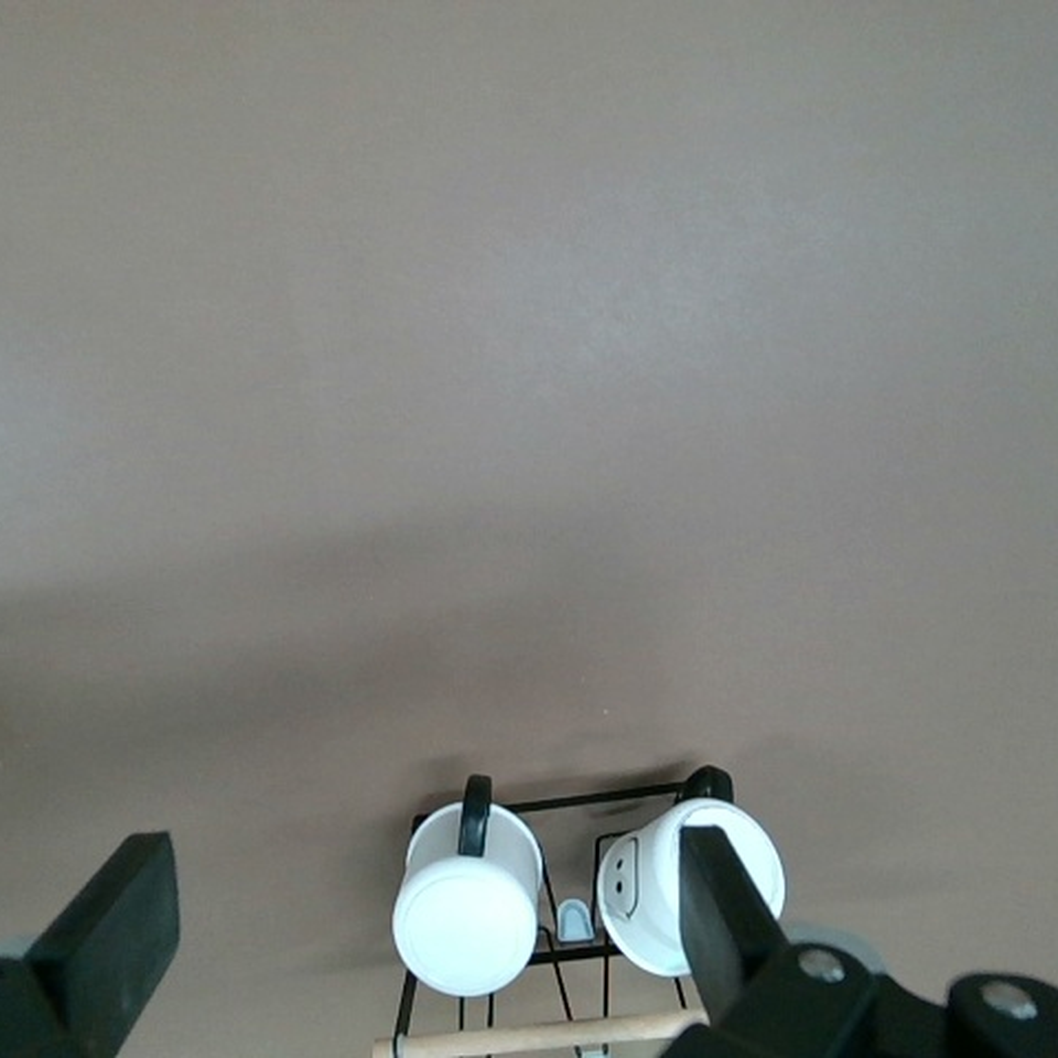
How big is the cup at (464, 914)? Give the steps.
Actual size: about 13.2 cm
Edge pixels: (458, 995), (477, 776)
Apparent size = sqrt((477 - 458)^2 + (995 - 776)^2) = 220 px
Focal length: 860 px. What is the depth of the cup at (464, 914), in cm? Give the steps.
Distance from the camera = focal length * actual size / apparent size = 860 * 13.2 / 220 = 51.6 cm
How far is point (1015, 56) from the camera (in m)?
0.550
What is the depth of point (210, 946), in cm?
67.6
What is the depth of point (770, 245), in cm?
57.7
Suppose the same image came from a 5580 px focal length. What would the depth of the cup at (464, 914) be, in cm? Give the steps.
Distance from the camera = focal length * actual size / apparent size = 5580 * 13.2 / 220 = 334.8 cm
